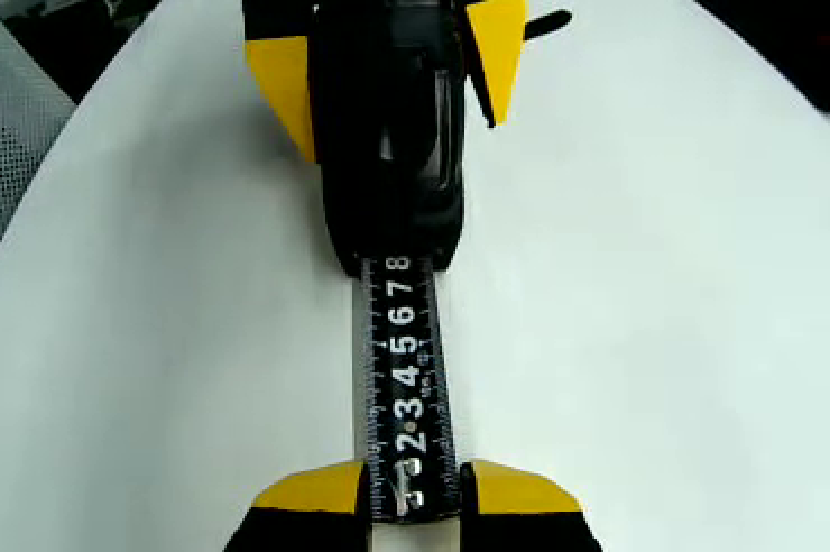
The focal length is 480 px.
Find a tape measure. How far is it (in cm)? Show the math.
Location: (404, 378)
Edge pixels: (366, 393), (444, 385)
Span in the image = sqrt((444 - 366)**2 + (393 - 385)**2) = 78 px
True span ~ 2.2 cm
Depth = focal length * true span / span in the image = 480 * 2.2 / 78 = 13.5 cm
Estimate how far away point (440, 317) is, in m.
0.159
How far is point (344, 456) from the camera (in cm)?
12.9
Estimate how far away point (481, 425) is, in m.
0.136
